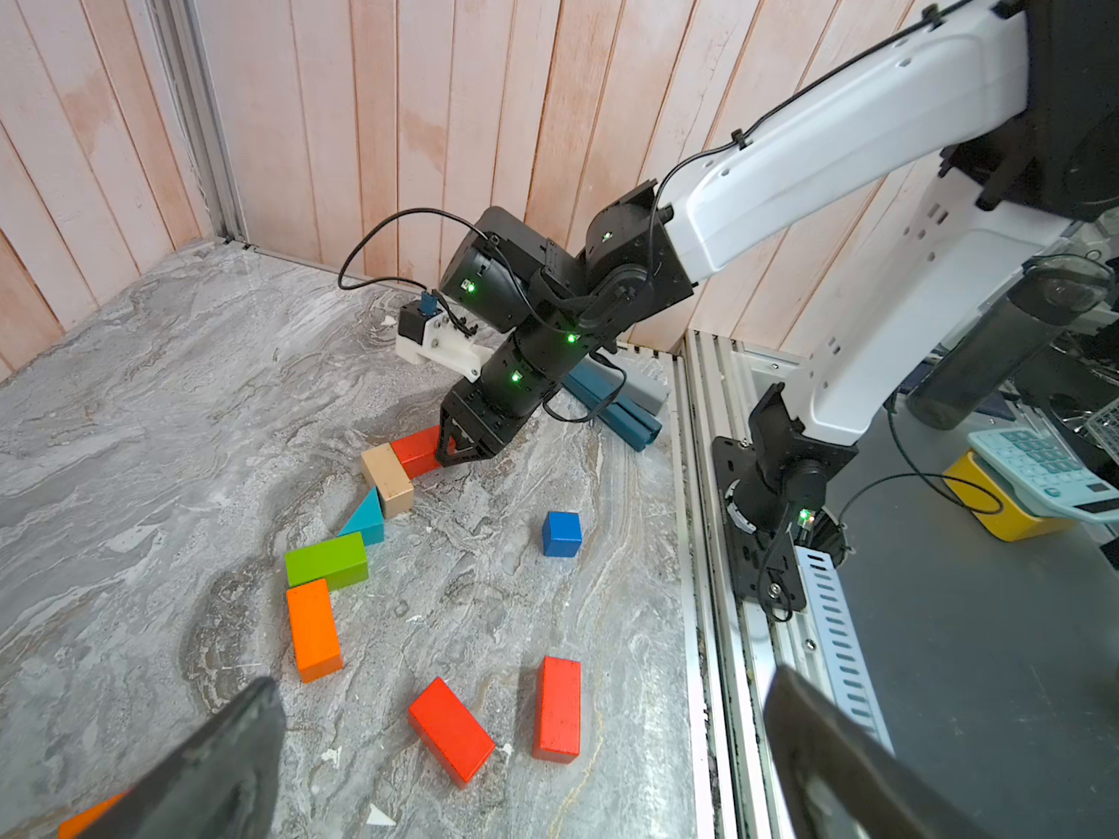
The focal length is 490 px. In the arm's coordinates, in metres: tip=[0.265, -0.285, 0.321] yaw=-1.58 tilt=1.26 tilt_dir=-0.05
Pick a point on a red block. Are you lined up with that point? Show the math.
Red block: at (446, 725)
Spot straight below the gripper: below the picture
Offset right in the picture ≈ -0.017 m
Offset up in the picture ≈ 0.063 m
Picture right, in the arm's axes = (cos(yaw), sin(yaw)) = (cos(-1.58), sin(-1.58)) = (-0.009, -1.000)
Picture up, in the arm's axes = (-sin(yaw), cos(yaw)) = (1.000, -0.009)
Move = offset right × picture right + offset up × picture up = -0.017 × (-0.009, -1.000) + 0.063 × (1.000, -0.009) = (0.063, 0.016) m
New position = tip + move = (0.265, -0.285) + (0.063, 0.016) = (0.328, -0.269) m
Length of the move = √(0.063² + 0.016²) = 0.065 m
Lined up (within 0.02 m)? 0.065 ≥ 0.02, so no
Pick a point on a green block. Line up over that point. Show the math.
Green block: at (335, 559)
Spot straight below the gripper: below the picture
Offset right in the picture ≈ -0.118 m
Offset up in the picture ≈ 0.168 m
Picture right, in the arm's axes = (cos(yaw), sin(yaw)) = (cos(-1.58), sin(-1.58)) = (-0.009, -1.000)
Picture up, in the arm's axes = (-sin(yaw), cos(yaw)) = (1.000, -0.009)
Move = offset right × picture right + offset up × picture up = -0.118 × (-0.009, -1.000) + 0.168 × (1.000, -0.009) = (0.169, 0.116) m
New position = tip + move = (0.265, -0.285) + (0.169, 0.116) = (0.434, -0.169) m
Length of the move = √(0.169² + 0.116²) = 0.205 m
Lined up to begin with (within 0.02 m)? 0.205 ≥ 0.02, so no
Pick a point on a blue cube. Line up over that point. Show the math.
Blue cube: at (562, 538)
Spot straight below the gripper: below the picture
Offset right in the picture ≈ 0.072 m
Offset up in the picture ≈ 0.208 m
Picture right, in the arm's axes = (cos(yaw), sin(yaw)) = (cos(-1.58), sin(-1.58)) = (-0.009, -1.000)
Picture up, in the arm's axes = (-sin(yaw), cos(yaw)) = (1.000, -0.009)
Move = offset right × picture right + offset up × picture up = 0.072 × (-0.009, -1.000) + 0.208 × (1.000, -0.009) = (0.207, -0.074) m
New position = tip + move = (0.265, -0.285) + (0.207, -0.074) = (0.472, -0.359) m
Length of the move = √(0.207² + (-0.074)²) = 0.220 m
Lined up to begin with (within 0.02 m)? 0.220 ≥ 0.02, so no
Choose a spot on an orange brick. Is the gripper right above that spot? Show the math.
Orange brick: at (311, 608)
Spot straight below the gripper: below the picture
Offset right in the picture ≈ -0.125 m
Offset up in the picture ≈ 0.131 m
Picture right, in the arm's axes = (cos(yaw), sin(yaw)) = (cos(-1.58), sin(-1.58)) = (-0.009, -1.000)
Picture up, in the arm's axes = (-sin(yaw), cos(yaw)) = (1.000, -0.009)
Move = offset right × picture right + offset up × picture up = -0.125 × (-0.009, -1.000) + 0.131 × (1.000, -0.009) = (0.132, 0.124) m
New position = tip + move = (0.265, -0.285) + (0.132, 0.124) = (0.397, -0.161) m
Length of the move = √(0.132² + 0.124²) = 0.181 m
Lined up (within 0.02 m)? 0.181 ≥ 0.02, so no
